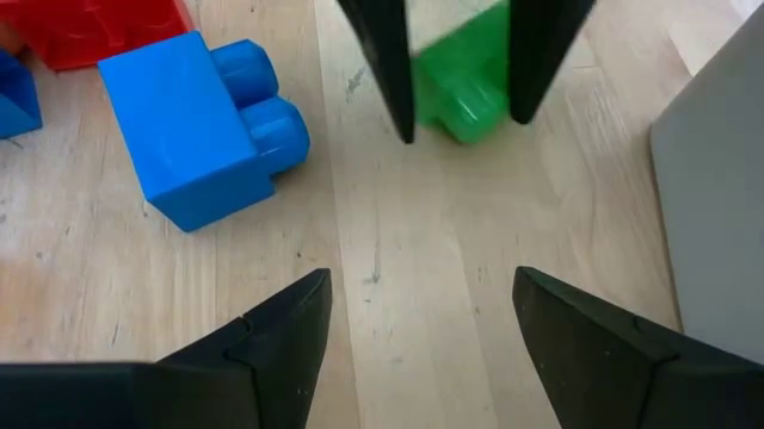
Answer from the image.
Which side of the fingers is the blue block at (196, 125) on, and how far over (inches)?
left: 3.0 inches

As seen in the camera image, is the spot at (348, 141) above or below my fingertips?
above

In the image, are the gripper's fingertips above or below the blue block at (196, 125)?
below

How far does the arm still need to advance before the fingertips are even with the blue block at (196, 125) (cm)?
about 4.0 centimetres

